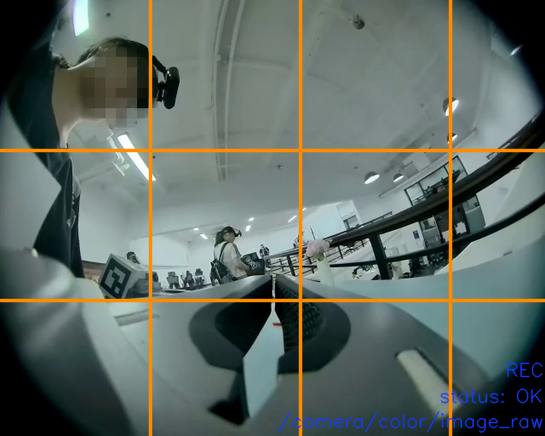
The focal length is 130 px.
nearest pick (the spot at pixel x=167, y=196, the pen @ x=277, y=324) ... The pen @ x=277, y=324.
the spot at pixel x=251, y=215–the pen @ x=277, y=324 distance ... 3.22 meters.
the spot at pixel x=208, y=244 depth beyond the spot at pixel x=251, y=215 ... 1.48 meters.
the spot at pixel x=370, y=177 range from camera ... 3.22 meters.
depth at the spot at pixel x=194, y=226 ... 3.12 meters.
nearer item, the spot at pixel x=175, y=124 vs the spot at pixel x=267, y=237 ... The spot at pixel x=175, y=124.
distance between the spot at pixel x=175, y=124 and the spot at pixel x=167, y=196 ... 2.07 meters.
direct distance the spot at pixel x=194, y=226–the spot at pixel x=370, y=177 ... 5.12 meters.
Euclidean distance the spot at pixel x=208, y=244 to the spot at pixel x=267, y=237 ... 2.55 meters.
